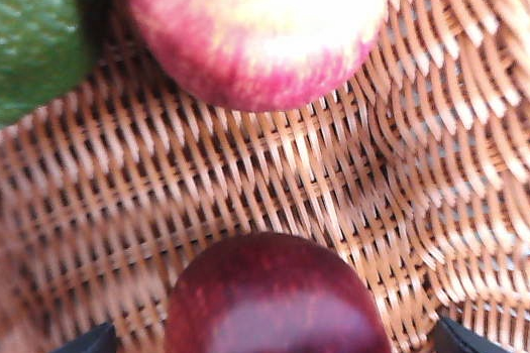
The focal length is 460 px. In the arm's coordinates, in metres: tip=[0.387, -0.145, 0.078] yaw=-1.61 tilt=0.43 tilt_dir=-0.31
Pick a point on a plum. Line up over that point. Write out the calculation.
Plum: pixel (280, 348)
Where the gripper would land: (280, 332)
Offset right in the picture ≈ -0.002 m
Offset up in the picture ≈ -0.001 m
Picture right, in the arm's axes = (cos(yaw), sin(yaw)) = (cos(-1.61), sin(-1.61)) = (-0.039, -0.999)
Picture up, in the arm's axes = (-sin(yaw), cos(yaw)) = (0.999, -0.039)
Move = offset right * picture right + offset up * picture up = -0.002 * (-0.039, -0.999) + (-0.001) * (0.999, -0.039) = (-0.001, 0.002) m
Goal = tip + move = (0.387, -0.145) + (-0.001, 0.002) = (0.386, -0.143) m
Length of the move = sqrt((-0.001)^2 + 0.002^2) = 0.002 m
Lined up before moving (within 0.02 m)? 0.002 < 0.02, so yes
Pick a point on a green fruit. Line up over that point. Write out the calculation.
Green fruit: pixel (13, 39)
Where the gripper would land: (280, 332)
Offset right in the picture ≈ -0.066 m
Offset up in the picture ≈ 0.073 m
Picture right, in the arm's axes = (cos(yaw), sin(yaw)) = (cos(-1.61), sin(-1.61)) = (-0.039, -0.999)
Picture up, in the arm's axes = (-sin(yaw), cos(yaw)) = (0.999, -0.039)
Move = offset right * picture right + offset up * picture up = -0.066 * (-0.039, -0.999) + 0.073 * (0.999, -0.039) = (0.076, 0.063) m
Goal = tip + move = (0.387, -0.145) + (0.076, 0.063) = (0.463, -0.082) m
Length of the move = sqrt(0.076^2 + 0.063^2) = 0.099 m
Lined up before moving (within 0.02 m)? 0.099 >= 0.02, so no
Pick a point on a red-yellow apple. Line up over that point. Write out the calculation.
Red-yellow apple: pixel (258, 35)
Where the gripper would land: (280, 332)
Offset right in the picture ≈ -0.008 m
Offset up in the picture ≈ 0.069 m
Picture right, in the arm's axes = (cos(yaw), sin(yaw)) = (cos(-1.61), sin(-1.61)) = (-0.039, -0.999)
Picture up, in the arm's axes = (-sin(yaw), cos(yaw)) = (0.999, -0.039)
Move = offset right * picture right + offset up * picture up = -0.008 * (-0.039, -0.999) + 0.069 * (0.999, -0.039) = (0.069, 0.005) m
Goal = tip + move = (0.387, -0.145) + (0.069, 0.005) = (0.456, -0.140) m
Length of the move = sqrt(0.069^2 + 0.005^2) = 0.069 m
Lined up before moving (within 0.02 m)? 0.069 >= 0.02, so no
